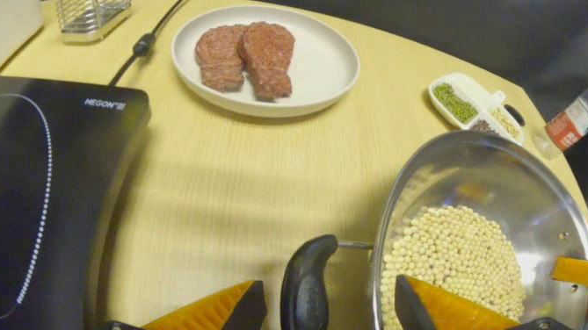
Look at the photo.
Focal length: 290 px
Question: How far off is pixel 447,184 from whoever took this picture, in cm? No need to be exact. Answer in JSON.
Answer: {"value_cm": 22}

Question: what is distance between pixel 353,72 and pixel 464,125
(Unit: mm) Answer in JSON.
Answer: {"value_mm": 162}

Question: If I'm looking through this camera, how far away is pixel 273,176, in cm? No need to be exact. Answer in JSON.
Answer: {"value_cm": 22}

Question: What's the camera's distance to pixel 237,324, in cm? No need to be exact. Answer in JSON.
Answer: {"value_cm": 10}

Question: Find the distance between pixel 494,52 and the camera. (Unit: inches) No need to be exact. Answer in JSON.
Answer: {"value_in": 18}

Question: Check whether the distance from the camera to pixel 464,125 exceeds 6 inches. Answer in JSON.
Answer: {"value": true}

